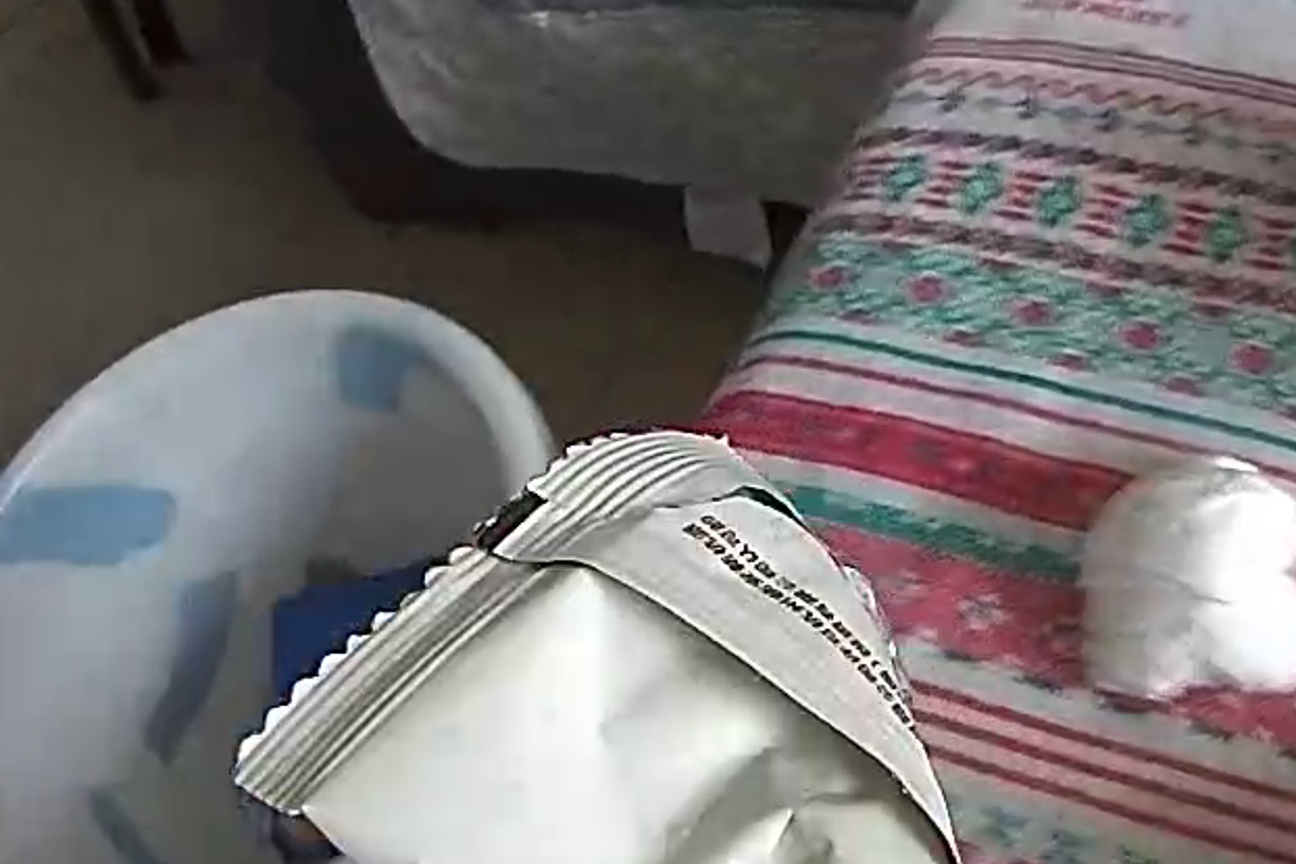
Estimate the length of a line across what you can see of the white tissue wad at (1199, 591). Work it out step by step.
Physical size ≈ 3.6 cm
Opposite edges: (1193, 460), (1205, 686)
Size in pixels = √((1205 − 1193)² + (686 − 460)²) = 226 px
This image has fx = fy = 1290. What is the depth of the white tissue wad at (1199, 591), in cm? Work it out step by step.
Distance from the camera = focal length × physical size ÷ size in pixels = 1290 × 3.6 ÷ 226 = 20.5 cm
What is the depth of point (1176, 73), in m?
0.267
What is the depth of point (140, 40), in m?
1.023
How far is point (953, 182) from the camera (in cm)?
26.6
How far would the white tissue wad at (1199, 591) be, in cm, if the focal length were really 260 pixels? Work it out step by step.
Distance from the camera = focal length × physical size ÷ size in pixels = 260 × 3.6 ÷ 226 = 4.1 cm
